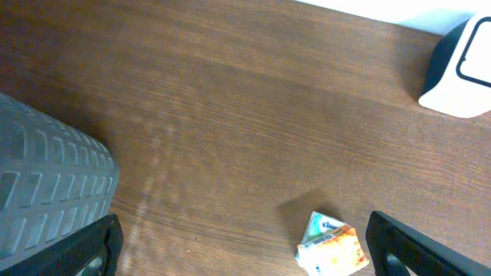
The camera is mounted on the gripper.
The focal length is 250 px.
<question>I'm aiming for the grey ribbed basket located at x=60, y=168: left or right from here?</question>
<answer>left</answer>
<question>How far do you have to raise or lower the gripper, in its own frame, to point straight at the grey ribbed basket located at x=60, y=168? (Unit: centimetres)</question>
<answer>5 down</answer>
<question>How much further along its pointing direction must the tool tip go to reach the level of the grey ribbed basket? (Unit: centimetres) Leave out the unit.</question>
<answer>12</answer>
